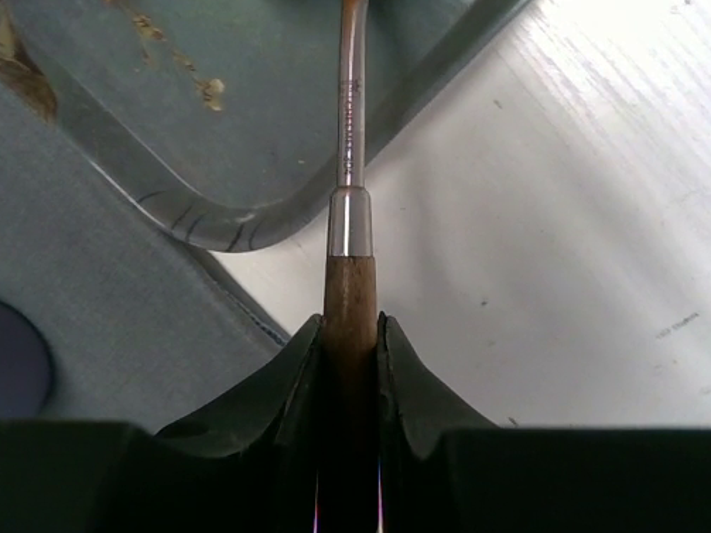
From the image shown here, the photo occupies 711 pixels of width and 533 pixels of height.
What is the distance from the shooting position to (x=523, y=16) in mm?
158

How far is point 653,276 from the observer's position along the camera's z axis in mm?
178

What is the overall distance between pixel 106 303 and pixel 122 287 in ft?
0.04

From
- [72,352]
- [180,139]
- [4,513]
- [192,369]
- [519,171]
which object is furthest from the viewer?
[72,352]

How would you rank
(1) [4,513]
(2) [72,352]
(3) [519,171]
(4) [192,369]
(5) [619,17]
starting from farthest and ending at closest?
(2) [72,352], (4) [192,369], (3) [519,171], (5) [619,17], (1) [4,513]

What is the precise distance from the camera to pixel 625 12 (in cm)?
15.2

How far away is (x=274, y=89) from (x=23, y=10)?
93 mm

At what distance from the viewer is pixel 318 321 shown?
0.14 metres

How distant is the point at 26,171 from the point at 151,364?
8.8 cm

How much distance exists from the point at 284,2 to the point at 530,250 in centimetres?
11.2

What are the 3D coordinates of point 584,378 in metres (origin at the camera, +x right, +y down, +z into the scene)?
(0.083, 0.041, 0.198)

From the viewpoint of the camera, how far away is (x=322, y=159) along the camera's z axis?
0.19m

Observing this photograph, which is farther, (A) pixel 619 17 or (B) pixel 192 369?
(B) pixel 192 369

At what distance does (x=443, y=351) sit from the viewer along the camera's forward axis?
207mm

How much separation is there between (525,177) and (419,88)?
45mm

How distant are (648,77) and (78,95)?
0.613 ft

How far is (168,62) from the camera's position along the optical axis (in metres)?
0.19

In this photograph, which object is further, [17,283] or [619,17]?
[17,283]

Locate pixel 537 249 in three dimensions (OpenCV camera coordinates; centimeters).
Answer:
(6.1, -0.6, 18.4)

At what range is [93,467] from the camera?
3.3 centimetres

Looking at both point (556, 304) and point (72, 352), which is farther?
point (72, 352)

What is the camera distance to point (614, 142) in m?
0.17

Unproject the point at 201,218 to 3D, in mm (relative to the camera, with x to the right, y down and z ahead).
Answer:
(-55, -17, 199)
